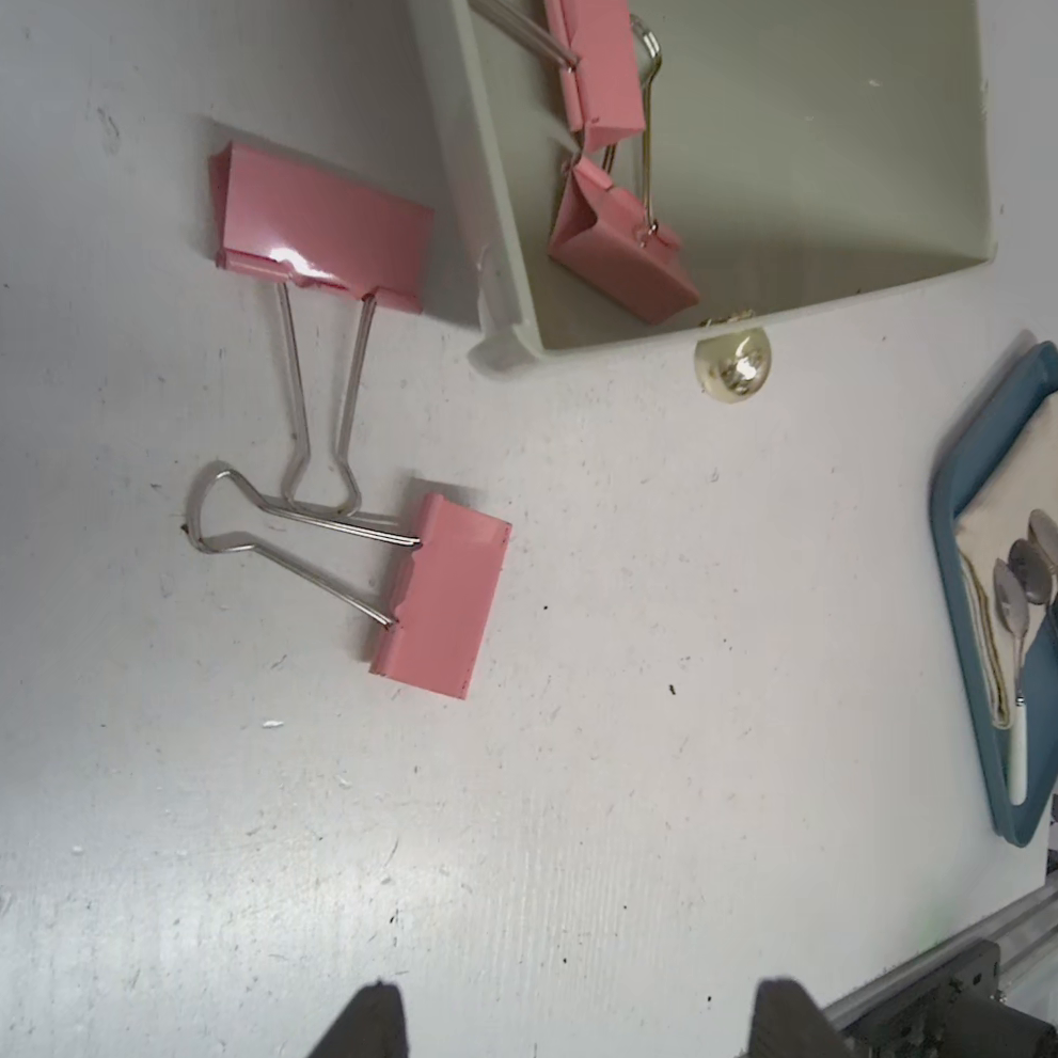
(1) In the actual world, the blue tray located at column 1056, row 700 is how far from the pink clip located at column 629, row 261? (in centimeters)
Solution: 55.4 centimeters
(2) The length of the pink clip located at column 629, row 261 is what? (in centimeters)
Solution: 5.1 centimeters
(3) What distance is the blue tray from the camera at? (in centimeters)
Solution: 57.9 centimeters
